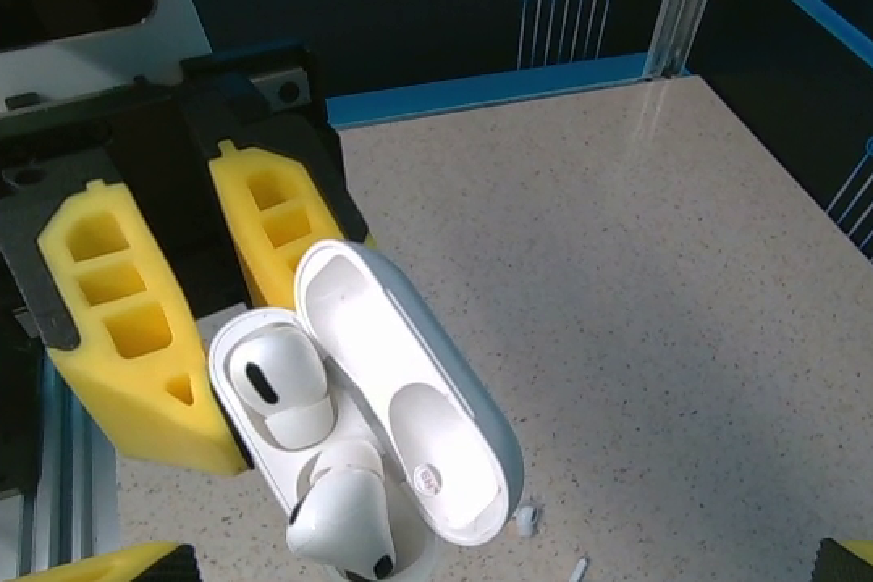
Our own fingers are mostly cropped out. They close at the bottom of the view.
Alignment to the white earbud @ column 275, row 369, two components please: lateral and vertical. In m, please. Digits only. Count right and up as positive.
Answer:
-0.039, 0.020
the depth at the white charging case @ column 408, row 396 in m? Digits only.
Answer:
0.108
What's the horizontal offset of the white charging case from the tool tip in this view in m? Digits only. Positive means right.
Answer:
-0.016
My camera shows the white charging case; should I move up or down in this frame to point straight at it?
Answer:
up
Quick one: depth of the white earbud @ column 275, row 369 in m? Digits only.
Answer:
0.107
